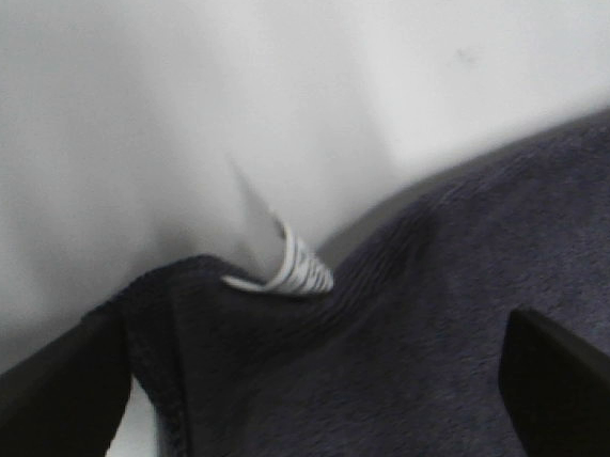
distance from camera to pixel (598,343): 7 inches
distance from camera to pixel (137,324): 5 inches
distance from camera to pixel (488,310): 6 inches
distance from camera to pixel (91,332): 4 inches
